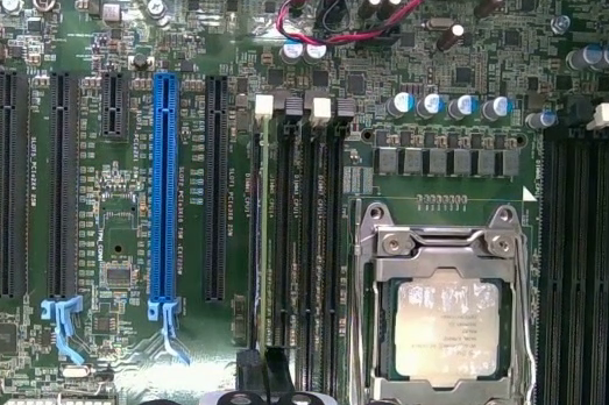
Measured across, the CPU chip at (x=446, y=332) comes to 4.4 centimeters.
The distance between the camera and the CPU chip at (x=446, y=332) comes out to 18.7 centimeters.
